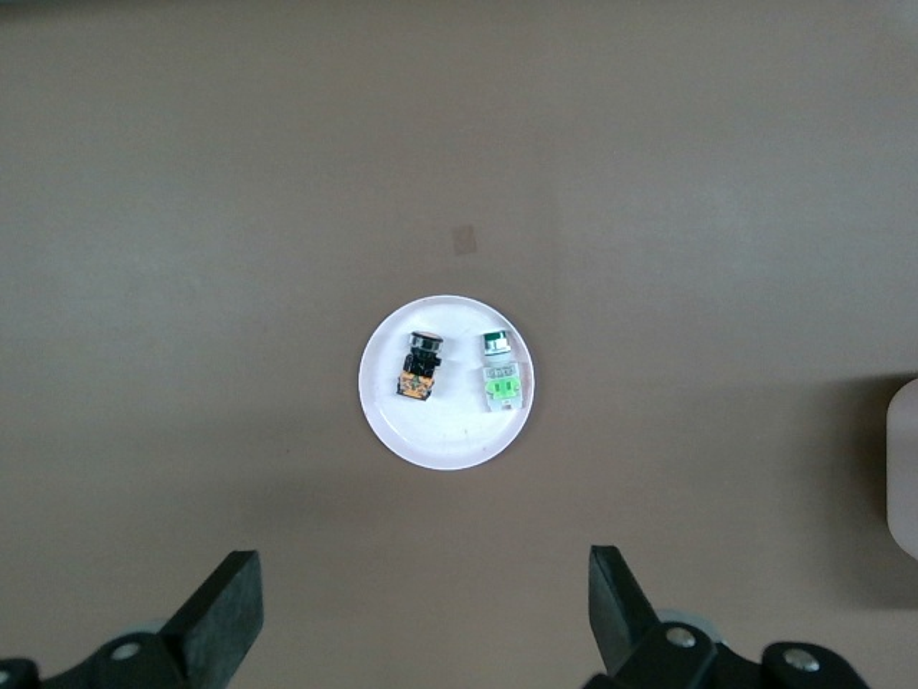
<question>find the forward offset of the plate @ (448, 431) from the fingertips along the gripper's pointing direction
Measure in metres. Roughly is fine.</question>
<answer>Approximately 0.44 metres.</answer>
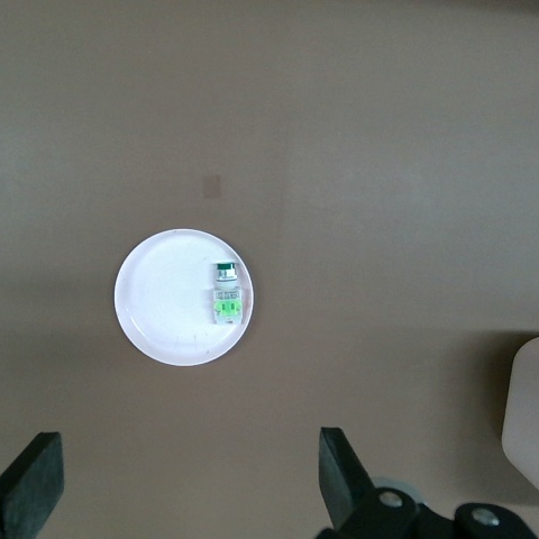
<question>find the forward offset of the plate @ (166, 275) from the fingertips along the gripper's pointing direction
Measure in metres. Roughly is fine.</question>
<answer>Approximately 0.43 metres.</answer>
